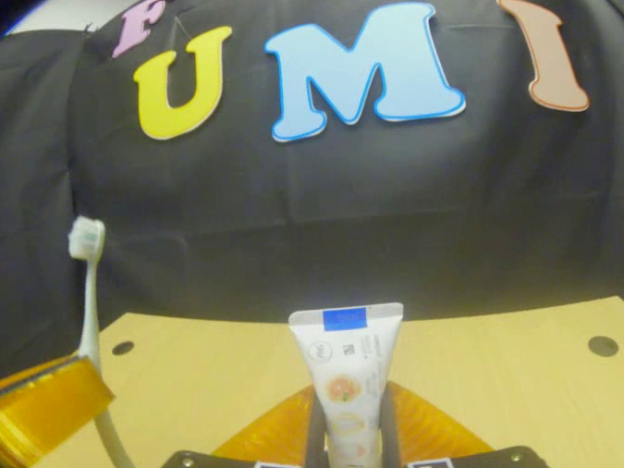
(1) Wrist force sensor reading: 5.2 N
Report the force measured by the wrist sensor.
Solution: 5.2 N
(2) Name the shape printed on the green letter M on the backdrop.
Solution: The letter M is light blue, not green, and has no shape printed on it.
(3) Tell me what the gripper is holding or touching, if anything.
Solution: The gripper is holding a white tube with a blue patch at its top end.
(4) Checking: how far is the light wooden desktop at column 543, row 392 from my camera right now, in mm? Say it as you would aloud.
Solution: Two hundred ten millimetres
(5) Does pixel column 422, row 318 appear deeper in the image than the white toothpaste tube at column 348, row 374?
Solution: Yes
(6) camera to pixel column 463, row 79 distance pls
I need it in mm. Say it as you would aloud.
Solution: Three hundred eighty-six millimetres
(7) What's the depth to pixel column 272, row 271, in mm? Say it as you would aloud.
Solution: Five hundred eighty-two millimetres
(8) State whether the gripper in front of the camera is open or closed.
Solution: The gripper is partly closed, with its fingers on either side of an object.
